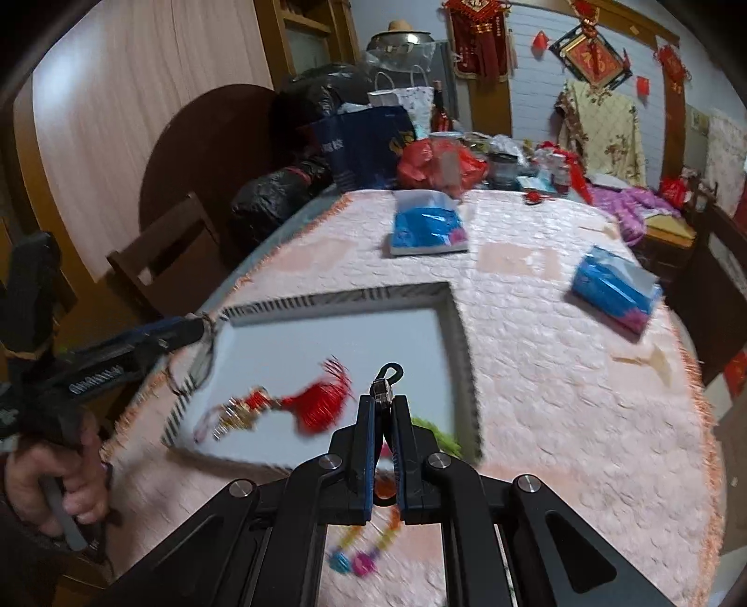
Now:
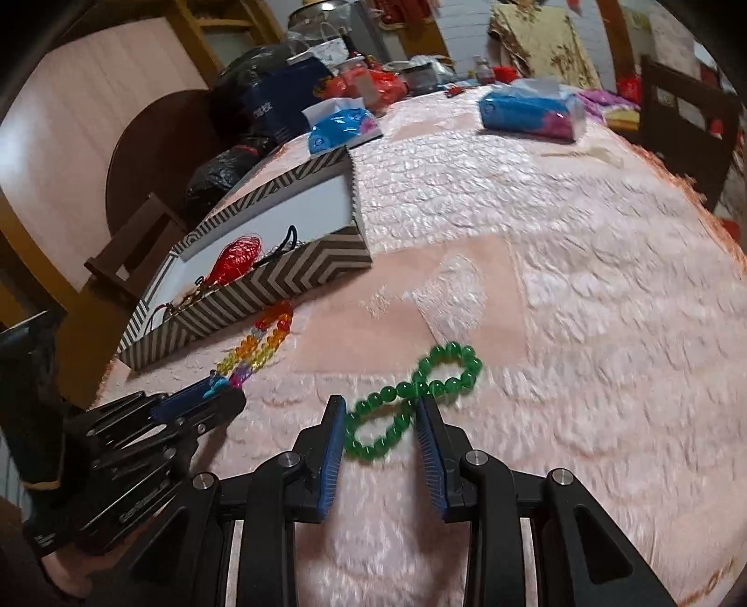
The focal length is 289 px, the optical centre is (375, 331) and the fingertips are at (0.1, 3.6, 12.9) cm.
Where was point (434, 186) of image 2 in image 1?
[526, 380]
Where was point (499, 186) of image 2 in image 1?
[578, 403]
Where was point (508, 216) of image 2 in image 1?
[580, 448]
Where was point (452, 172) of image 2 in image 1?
[542, 364]
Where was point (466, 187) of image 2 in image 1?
[553, 394]
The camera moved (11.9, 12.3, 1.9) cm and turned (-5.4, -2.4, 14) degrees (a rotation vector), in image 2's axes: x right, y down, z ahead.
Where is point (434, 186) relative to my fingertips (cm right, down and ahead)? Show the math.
In image 1: (526, 380)
Lens distortion: too large to triangulate
Depth by eye ~ 24.4 cm
Right of the camera ~ 5.6 cm
Down from the camera ~ -13.8 cm
Offset = (right, down, depth) - fingertips = (5.6, -13.8, 24.4) - (0.1, 3.6, 12.9) = (5.5, -17.4, 11.5) cm
Would closing now pinch that exact spot? no
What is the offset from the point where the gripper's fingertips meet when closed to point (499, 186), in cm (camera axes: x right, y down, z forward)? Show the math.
In image 1: (578, 403)
Lens distortion: too large to triangulate
Depth by eye ~ 20.9 cm
Right of the camera ~ 10.7 cm
Down from the camera ~ -12.5 cm
Offset = (right, down, depth) - fingertips = (10.7, -12.5, 20.9) - (0.1, 3.6, 12.9) = (10.6, -16.1, 8.0) cm
Would closing now pinch that exact spot? no
